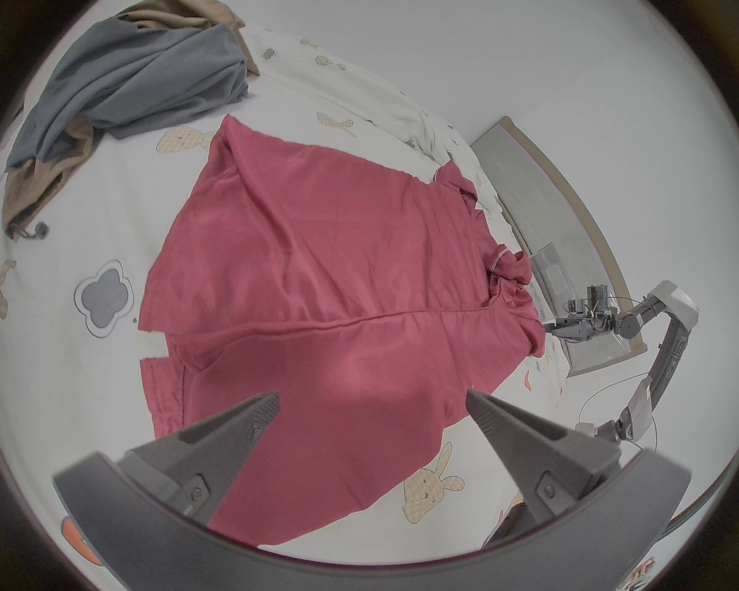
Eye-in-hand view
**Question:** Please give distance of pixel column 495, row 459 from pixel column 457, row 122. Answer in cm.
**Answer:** 146.3 centimeters or so.

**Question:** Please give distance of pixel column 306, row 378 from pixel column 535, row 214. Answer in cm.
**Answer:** 124.8 centimeters or so.

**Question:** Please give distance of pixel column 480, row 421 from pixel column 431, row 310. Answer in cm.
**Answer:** 13.2 centimeters or so.

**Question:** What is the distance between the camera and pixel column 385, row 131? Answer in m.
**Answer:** Somewhere near 0.421 meters.

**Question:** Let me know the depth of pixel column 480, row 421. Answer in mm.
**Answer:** I'd estimate 74 millimeters.

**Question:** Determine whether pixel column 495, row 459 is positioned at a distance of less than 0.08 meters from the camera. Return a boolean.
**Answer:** False

